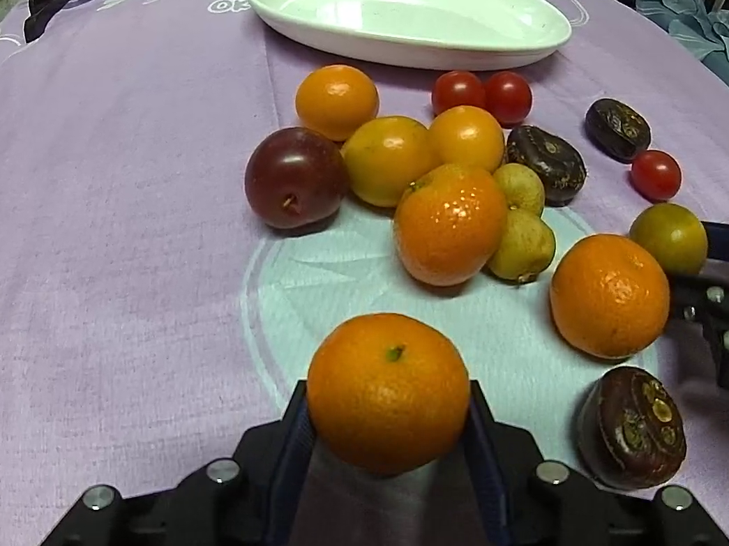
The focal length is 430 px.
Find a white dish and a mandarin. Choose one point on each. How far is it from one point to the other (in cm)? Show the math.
White dish: pixel (407, 10), depth ~ 30.6 cm
Mandarin: pixel (388, 394), depth ~ 9.6 cm
Offset in the image plane ~ 25.2 cm
Depth offset = 30.6 - 9.6 = 21.0 cm
Total distance = sqrt(offset in the image plane**2 + depth offset**2) = sqrt(25.2**2 + 21.0**2) = 32.8 cm
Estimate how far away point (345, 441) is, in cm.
9.7
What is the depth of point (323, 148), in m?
0.15
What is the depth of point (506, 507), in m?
0.07
